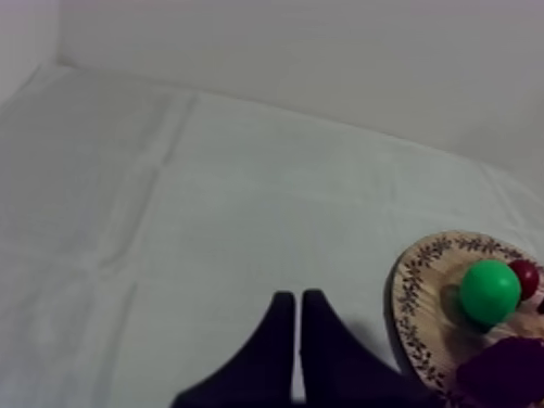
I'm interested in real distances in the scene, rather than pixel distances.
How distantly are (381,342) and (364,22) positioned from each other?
489mm

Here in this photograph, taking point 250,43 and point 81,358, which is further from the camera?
point 250,43

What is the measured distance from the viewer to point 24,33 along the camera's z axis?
504 millimetres

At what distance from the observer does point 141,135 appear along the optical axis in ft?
1.690

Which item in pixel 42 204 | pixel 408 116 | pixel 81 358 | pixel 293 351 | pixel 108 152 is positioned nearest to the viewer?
pixel 293 351

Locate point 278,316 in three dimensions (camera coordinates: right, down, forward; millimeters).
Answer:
(1, 27, 100)

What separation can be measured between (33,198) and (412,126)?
597 mm

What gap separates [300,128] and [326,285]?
308 mm

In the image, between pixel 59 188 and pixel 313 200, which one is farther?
pixel 313 200

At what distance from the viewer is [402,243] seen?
0.468 metres

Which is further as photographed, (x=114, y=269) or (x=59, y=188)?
(x=59, y=188)

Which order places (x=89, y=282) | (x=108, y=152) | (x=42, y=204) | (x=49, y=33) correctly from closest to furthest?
(x=89, y=282) < (x=42, y=204) < (x=108, y=152) < (x=49, y=33)

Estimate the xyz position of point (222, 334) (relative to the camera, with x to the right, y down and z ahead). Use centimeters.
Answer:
(-3.9, 10.2, 31.5)

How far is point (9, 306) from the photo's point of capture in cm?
28.0

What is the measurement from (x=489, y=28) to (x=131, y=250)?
25.57 inches

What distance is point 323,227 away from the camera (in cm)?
45.7

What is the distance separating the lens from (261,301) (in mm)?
351

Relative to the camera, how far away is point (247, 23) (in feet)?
1.991

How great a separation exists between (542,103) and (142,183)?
725mm

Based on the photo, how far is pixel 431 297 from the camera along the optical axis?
0.395m

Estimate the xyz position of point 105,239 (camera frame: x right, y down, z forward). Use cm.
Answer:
(-15.3, 3.2, 36.5)

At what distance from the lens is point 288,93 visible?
669 millimetres

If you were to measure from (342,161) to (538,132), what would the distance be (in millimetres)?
454
